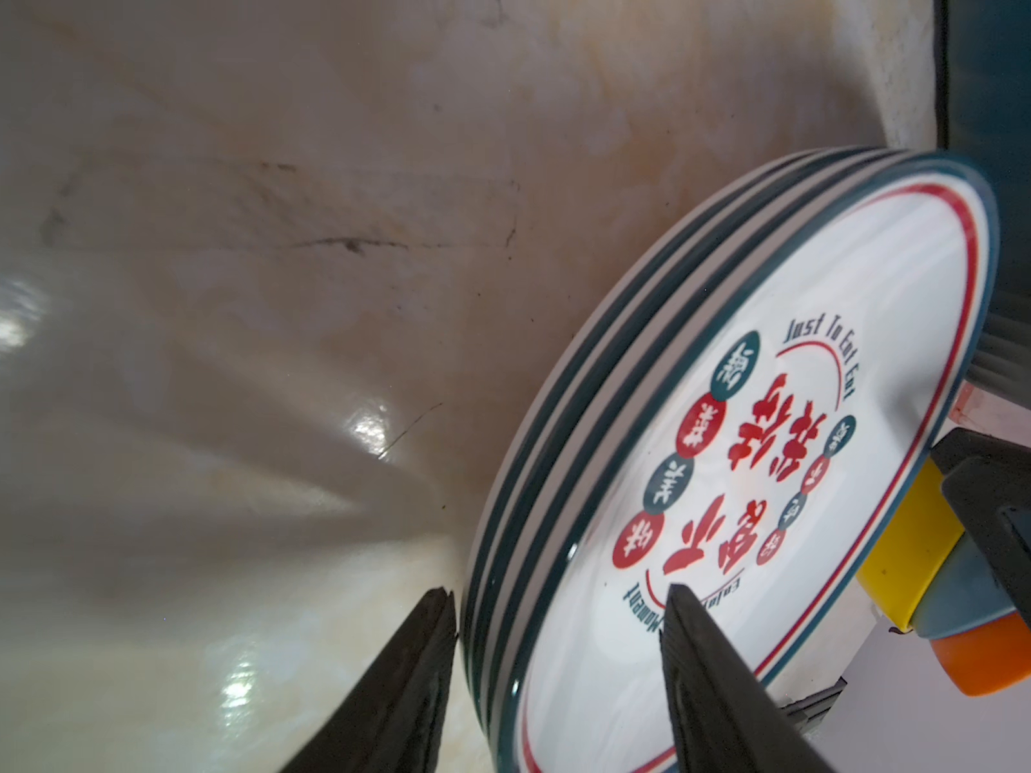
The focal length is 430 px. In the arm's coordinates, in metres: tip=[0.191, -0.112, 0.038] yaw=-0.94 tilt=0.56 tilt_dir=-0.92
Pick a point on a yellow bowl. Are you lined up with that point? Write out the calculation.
Yellow bowl: pixel (923, 533)
Going straight down, the gripper lands at: (483, 519)
Gap right in the picture: about 0.237 m
Gap up in the picture: about -0.095 m
Picture right, in the arm's axes = (cos(yaw), sin(yaw)) = (cos(-0.94), sin(-0.94)) = (0.590, -0.808)
Picture up, in the arm's axes = (-sin(yaw), cos(yaw)) = (0.808, 0.590)
Move = gap right * picture right + gap up * picture up = 0.237 * (0.590, -0.808) + (-0.095) * (0.808, 0.590) = (0.063, -0.248) m
Target = tip + move = (0.191, -0.112) + (0.063, -0.248) = (0.254, -0.360) m
Distance to move = sqrt(0.063^2 + (-0.248)^2) = 0.256 m
Lined up (within 0.02 m)? 0.256 >= 0.02, so no
